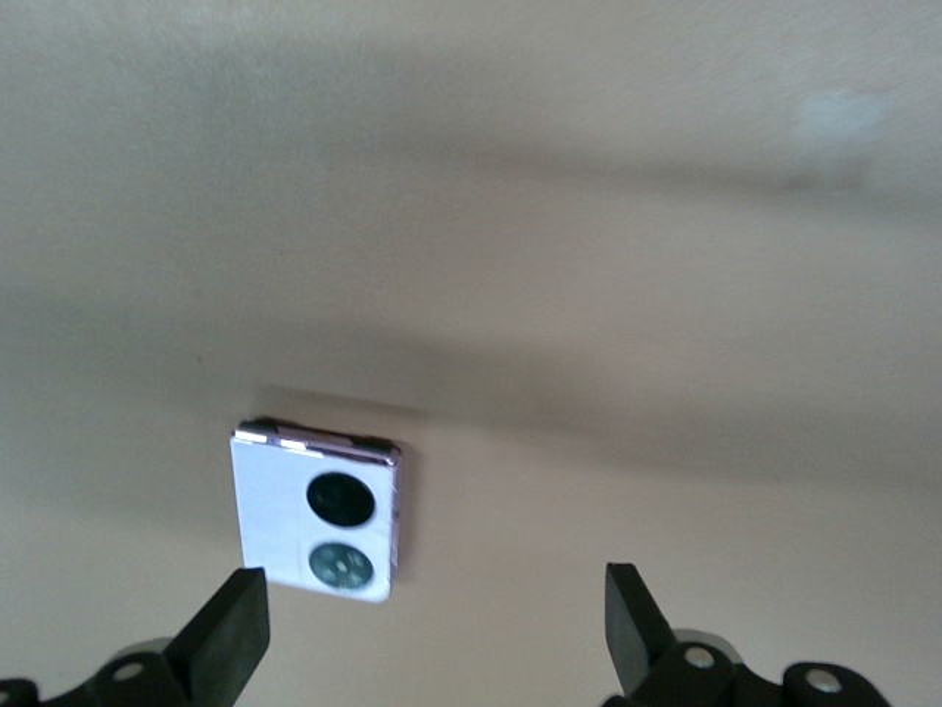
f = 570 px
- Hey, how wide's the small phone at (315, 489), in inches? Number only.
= 3.0
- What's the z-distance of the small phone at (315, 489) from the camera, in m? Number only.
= 0.248
